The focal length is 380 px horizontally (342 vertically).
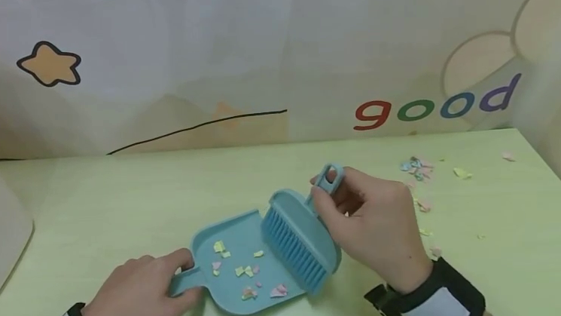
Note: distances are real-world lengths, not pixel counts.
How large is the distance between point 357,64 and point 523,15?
222mm

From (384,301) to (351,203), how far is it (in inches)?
4.10

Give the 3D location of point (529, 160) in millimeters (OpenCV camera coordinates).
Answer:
(385, 0, 680)

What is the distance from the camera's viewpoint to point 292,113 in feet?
2.118

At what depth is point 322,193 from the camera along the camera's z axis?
0.423 meters

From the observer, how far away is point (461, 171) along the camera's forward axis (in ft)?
2.176

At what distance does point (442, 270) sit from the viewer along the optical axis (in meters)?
0.397

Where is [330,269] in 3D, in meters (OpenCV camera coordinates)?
(0.052, 0.134, 0.455)

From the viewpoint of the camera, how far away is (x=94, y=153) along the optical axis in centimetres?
67.5

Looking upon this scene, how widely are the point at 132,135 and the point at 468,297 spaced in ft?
1.689

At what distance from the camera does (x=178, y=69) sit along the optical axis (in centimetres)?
53.4

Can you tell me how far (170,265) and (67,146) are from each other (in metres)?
0.342

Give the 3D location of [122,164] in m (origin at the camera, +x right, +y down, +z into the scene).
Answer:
(-0.284, 0.016, 0.661)

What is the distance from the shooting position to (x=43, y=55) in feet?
1.552

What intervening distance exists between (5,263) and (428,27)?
27.57 inches

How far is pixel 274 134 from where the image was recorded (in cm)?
68.5

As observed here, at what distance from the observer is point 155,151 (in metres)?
0.682
